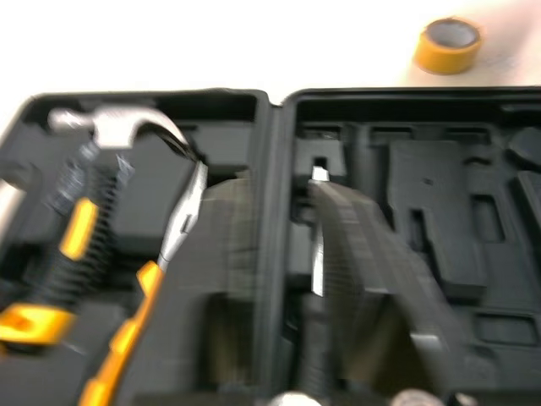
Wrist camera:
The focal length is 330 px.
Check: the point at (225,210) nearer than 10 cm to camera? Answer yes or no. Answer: Yes
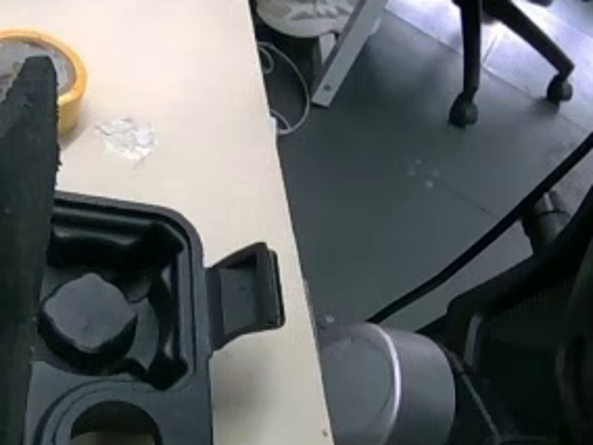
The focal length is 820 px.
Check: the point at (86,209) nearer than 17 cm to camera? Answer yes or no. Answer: No
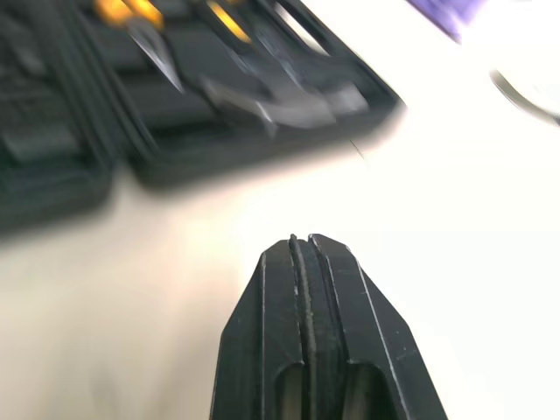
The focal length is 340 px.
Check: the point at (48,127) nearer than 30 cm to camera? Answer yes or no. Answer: Yes
